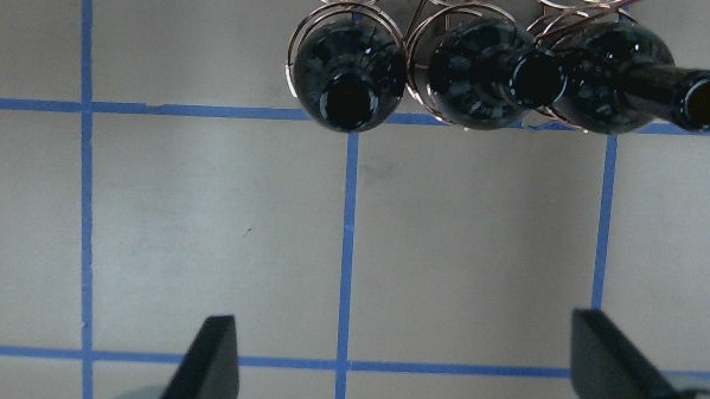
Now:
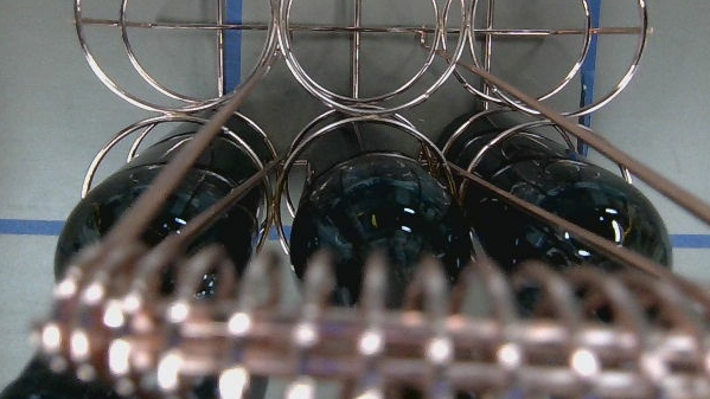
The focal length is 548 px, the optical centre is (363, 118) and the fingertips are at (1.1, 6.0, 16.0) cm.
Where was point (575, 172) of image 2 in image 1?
[614, 23]
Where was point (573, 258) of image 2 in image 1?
[611, 70]
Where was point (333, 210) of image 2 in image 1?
[455, 48]
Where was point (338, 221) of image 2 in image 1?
[461, 51]
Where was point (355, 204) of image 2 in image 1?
[469, 41]
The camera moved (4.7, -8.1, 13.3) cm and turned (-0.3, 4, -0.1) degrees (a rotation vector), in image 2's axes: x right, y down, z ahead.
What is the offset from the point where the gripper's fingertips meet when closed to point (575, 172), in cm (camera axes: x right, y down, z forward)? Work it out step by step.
In image 1: (614, 23)
Lens distortion: small
Corrected for the turn = (614, 23) rotated by (0.3, -4, 0.1) degrees = (569, 23)
Shift in y = 23 - 172 = -149 px
Pixels from centre = 23 - 118 = -95 px
Depth = (focal length × move down - pixels from centre × move ahead) / shift = (548 × (-8.1) - (-95) × 13.3) / (-149) = (-4438.8 - (-1263.5)) / (-149) = -3175.3 / (-149) = 21.3 cm
Right of the camera = (x - centre x) × depth / focal length = (575 - 363) × 21.3 / 548 = 8.2 cm
Down from the camera = (y - centre y) × depth / focal length = (172 - 118) × 21.3 / 548 = 2.1 cm
From the fingertips = (right, down, depth) - fingertips = (8.2, 2.1, 21.3) - (1.1, 6.0, 16.0) = (7.1, -3.9, 5.3) cm
Between the fingers? no
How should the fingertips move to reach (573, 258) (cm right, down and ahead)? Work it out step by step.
In image 1: (611, 70)
Lens distortion: small
Corrected for the turn = (611, 70) rotated by (0.3, -4, 0.1) degrees = (566, 69)
Shift in y = 69 - 258 = -189 px
Pixels from centre = 69 - 118 = -49 px
Depth = (focal length × move down - pixels from centre × move ahead) / shift = (548 × (-8.1) - (-49) × 13.3) / (-189) = (-4438.8 - (-651.7)) / (-189) = -3787.1 / (-189) = 20.0 cm
Right of the camera = (x - centre x) × depth / focal length = (573 - 363) × 20.0 / 548 = 7.7 cm
Down from the camera = (y - centre y) × depth / focal length = (258 - 118) × 20.0 / 548 = 5.1 cm
From the fingertips = (right, down, depth) - fingertips = (7.7, 5.1, 20.0) - (1.1, 6.0, 16.0) = (6.6, -0.9, 4.0) cm
Between the fingers? no
